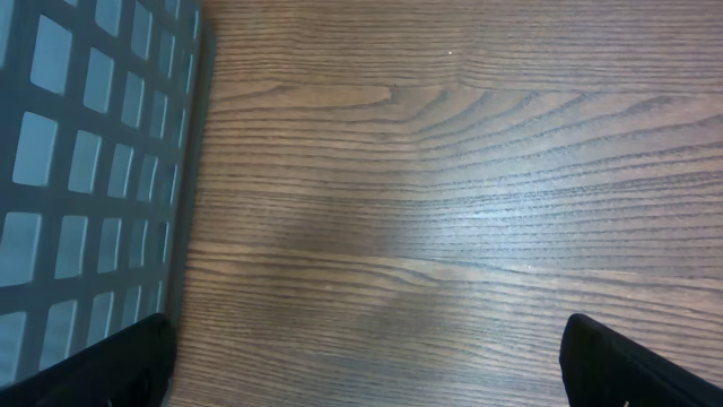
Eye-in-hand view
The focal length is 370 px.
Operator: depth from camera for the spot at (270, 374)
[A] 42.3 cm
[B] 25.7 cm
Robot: [B] 25.7 cm
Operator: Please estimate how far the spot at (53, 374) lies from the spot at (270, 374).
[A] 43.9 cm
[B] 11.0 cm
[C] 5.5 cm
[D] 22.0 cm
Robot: [D] 22.0 cm
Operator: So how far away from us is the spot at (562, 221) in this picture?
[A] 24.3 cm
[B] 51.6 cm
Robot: [A] 24.3 cm
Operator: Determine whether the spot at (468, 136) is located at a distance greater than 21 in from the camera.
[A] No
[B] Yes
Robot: [A] No
